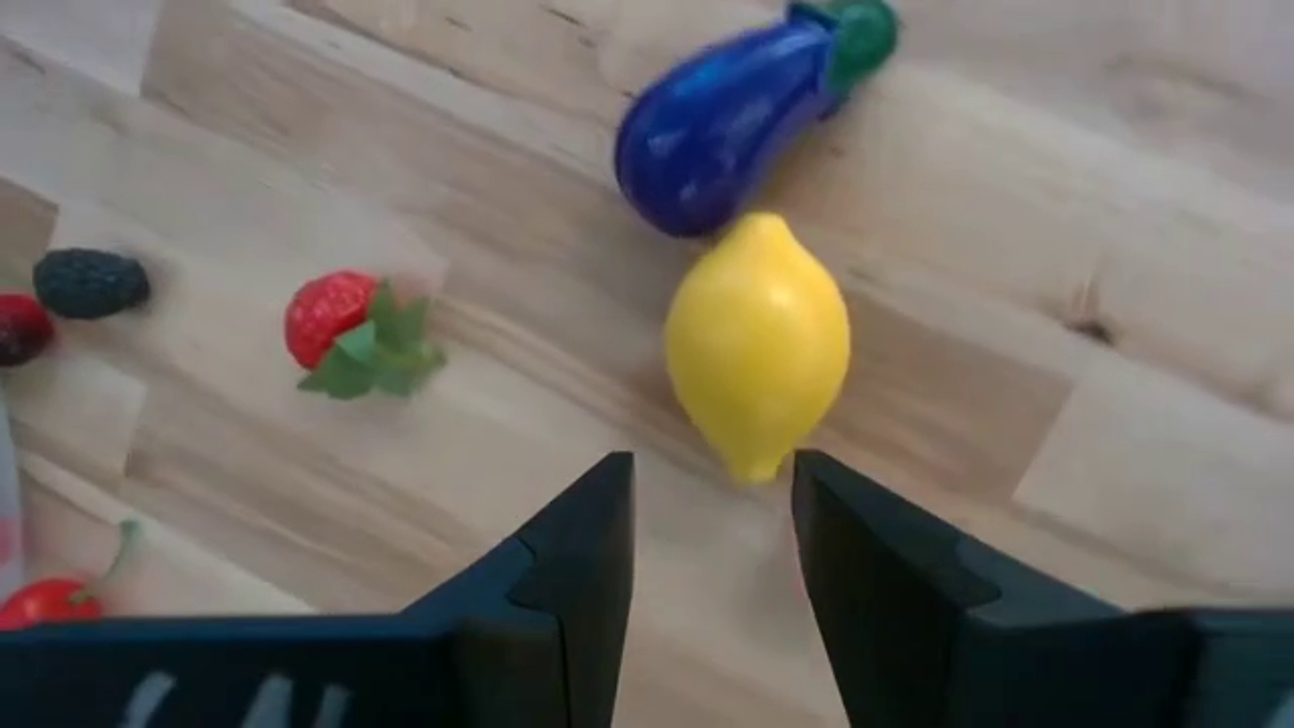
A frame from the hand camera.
Question: What sign is the dark berry's horizontal offset from centre if rightward counts as positive, negative or positive?
Answer: negative

Question: In the camera's view, should the gripper head right or left to get from the dark berry to the purple eggplant?
Answer: right

Question: When the strawberry located at (x=354, y=324) is pulled away from the purple eggplant, which side of the strawberry located at (x=354, y=324) goes last, right or left?
Answer: right

Question: If the items were listed from top to bottom as they appear in the image, would the purple eggplant come after the dark berry?
Answer: no

